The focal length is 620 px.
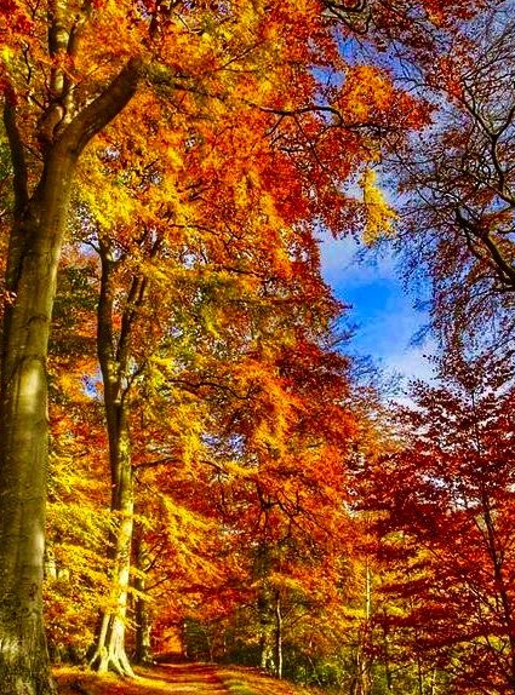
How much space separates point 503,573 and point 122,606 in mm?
8831

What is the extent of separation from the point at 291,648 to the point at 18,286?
2384cm

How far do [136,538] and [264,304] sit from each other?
1564 centimetres

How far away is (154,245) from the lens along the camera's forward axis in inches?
697

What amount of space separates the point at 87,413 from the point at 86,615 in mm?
7564

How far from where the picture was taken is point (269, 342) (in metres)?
16.9

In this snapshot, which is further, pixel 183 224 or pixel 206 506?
pixel 206 506

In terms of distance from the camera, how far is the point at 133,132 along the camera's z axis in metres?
12.3

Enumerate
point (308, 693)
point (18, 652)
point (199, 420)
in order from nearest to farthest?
1. point (18, 652)
2. point (199, 420)
3. point (308, 693)

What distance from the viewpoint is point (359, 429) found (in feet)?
65.6

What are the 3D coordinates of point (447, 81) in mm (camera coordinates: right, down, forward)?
(3943, -5520, 13287)

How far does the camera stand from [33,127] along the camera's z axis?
1068 centimetres

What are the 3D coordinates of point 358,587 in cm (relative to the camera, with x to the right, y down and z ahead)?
(325, 780, 2001)

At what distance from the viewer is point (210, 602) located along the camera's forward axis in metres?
26.3

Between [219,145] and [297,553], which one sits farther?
[297,553]

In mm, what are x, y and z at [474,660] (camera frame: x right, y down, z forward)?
(3279, 4746, 9392)

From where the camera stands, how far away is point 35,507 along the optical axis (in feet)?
24.7

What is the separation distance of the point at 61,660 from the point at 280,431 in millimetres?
9357

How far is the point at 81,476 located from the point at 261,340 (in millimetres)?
5933

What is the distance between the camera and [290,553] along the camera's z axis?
19260mm

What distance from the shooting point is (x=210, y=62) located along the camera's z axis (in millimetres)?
9448

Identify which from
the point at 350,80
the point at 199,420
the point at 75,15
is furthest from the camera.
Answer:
the point at 199,420
